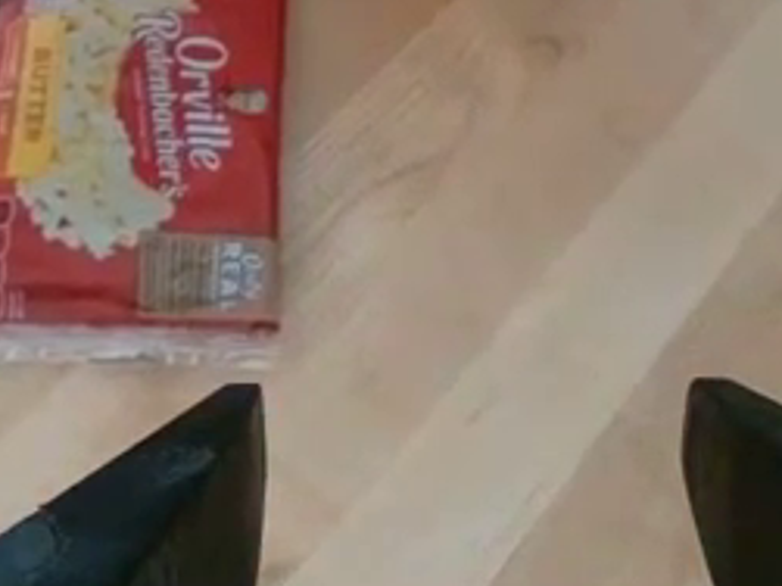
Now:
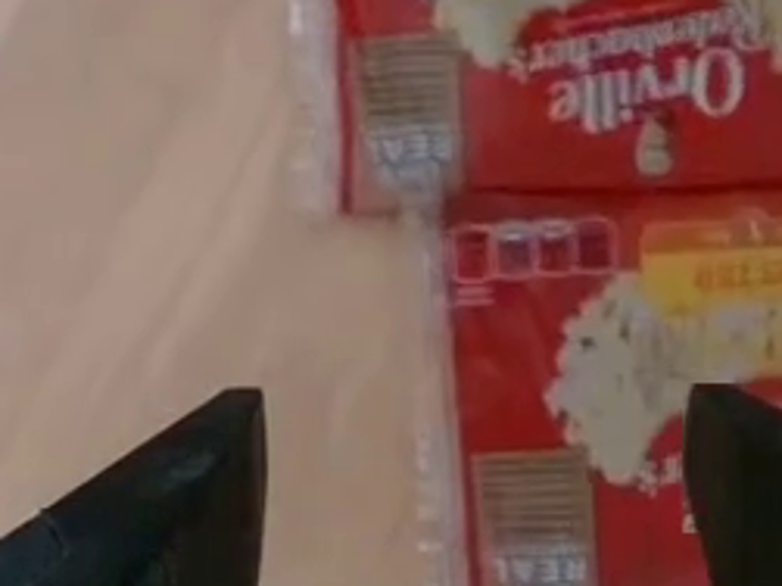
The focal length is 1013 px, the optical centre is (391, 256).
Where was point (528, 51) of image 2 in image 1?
out of view
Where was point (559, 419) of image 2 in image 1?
out of view
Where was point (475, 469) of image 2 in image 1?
out of view
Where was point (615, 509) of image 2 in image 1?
out of view
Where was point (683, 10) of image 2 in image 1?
out of view
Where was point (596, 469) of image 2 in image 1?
out of view
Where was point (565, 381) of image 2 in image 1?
out of view
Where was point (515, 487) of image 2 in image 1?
out of view
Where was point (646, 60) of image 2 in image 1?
out of view
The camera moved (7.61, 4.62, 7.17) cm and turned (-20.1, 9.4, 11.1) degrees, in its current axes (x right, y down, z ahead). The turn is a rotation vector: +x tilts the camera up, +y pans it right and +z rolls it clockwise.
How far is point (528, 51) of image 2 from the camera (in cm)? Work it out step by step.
Same point in image 1: out of view, so can't triangulate
Depth by eye ≈ 25.4 cm
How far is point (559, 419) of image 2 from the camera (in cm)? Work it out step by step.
Same point in image 1: out of view, so can't triangulate
Depth by eye ≈ 24.6 cm
